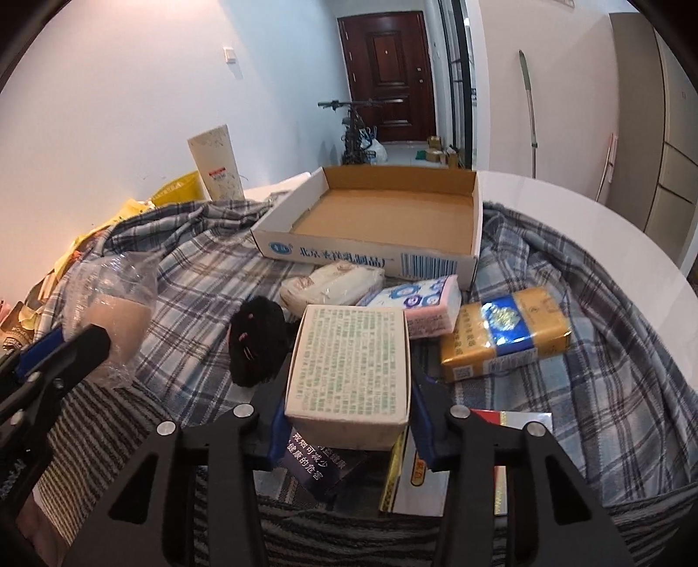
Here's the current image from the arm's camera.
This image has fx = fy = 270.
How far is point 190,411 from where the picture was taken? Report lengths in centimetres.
17.0 centimetres
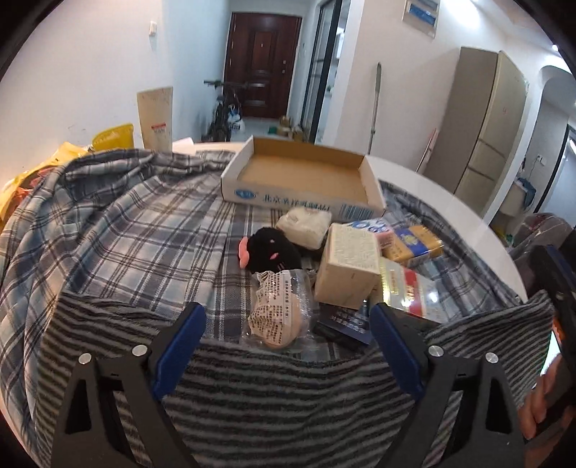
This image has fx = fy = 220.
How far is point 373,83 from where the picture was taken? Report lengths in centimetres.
117.2 centimetres
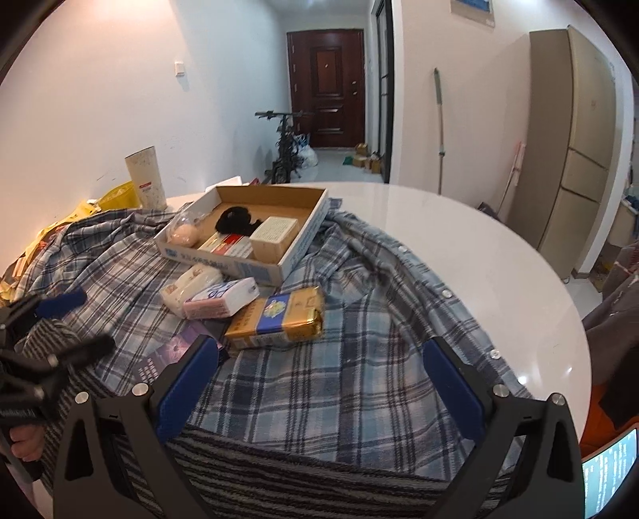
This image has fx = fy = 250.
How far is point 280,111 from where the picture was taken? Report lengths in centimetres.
288.3 centimetres
